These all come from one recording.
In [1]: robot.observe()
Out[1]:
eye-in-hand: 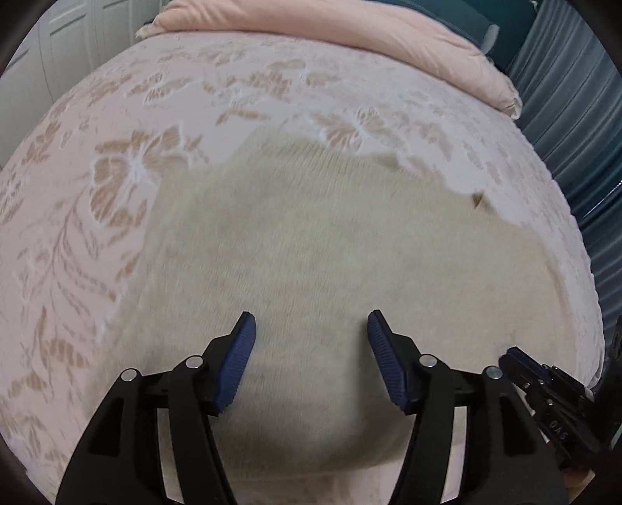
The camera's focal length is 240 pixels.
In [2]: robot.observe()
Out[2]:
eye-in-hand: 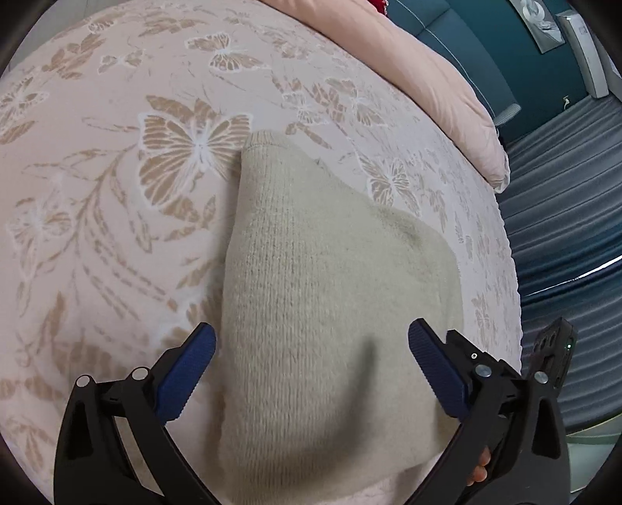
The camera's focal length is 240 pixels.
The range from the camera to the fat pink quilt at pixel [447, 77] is 793 millimetres.
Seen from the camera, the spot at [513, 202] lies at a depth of 1366 millimetres.
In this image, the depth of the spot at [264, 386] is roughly 112 millimetres.
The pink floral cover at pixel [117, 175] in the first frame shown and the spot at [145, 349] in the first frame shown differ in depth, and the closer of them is the spot at [145, 349] in the first frame shown.
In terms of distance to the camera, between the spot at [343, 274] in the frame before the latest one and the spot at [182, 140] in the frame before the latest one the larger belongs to the spot at [182, 140] in the frame before the latest one.
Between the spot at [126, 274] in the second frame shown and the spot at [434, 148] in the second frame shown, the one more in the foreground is the spot at [126, 274] in the second frame shown.
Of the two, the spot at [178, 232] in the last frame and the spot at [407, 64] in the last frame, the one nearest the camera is the spot at [178, 232] in the last frame.
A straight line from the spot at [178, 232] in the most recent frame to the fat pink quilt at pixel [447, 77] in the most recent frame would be 1307 millimetres long.
